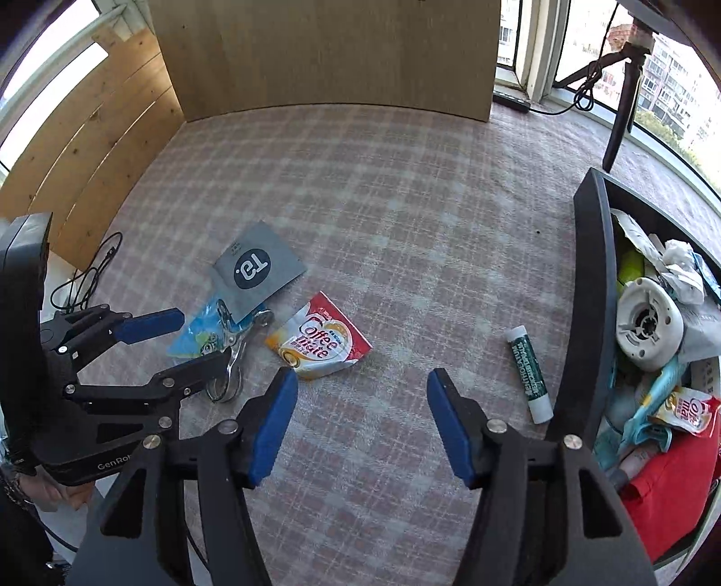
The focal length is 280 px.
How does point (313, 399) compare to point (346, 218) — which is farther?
point (346, 218)

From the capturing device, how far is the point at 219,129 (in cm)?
33.2

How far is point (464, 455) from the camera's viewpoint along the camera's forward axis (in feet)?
0.221

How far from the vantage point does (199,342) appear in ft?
0.677

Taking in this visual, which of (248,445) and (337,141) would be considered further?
(337,141)

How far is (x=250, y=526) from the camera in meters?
0.044

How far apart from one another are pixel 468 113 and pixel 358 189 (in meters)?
0.173

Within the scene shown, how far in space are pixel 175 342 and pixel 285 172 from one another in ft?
0.670

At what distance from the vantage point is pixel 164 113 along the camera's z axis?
0.319m

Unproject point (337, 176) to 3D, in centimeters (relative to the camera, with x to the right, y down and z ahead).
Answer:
(-2.4, -12.0, 24.8)

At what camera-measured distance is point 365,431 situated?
6.63 inches

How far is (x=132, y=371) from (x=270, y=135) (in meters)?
0.331

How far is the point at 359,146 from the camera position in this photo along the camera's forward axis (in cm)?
25.9

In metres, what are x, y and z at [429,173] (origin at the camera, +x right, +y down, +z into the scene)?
(0.063, -0.119, 0.233)

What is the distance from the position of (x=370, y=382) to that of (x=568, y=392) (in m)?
0.140

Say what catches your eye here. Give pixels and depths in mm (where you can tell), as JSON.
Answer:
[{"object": "white round gadget", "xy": [647, 325]}, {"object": "tube", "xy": [530, 374], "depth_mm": 154}, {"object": "bin", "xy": [590, 293], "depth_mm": 149}]

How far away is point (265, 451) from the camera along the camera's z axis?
73 millimetres

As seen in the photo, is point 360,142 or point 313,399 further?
point 360,142
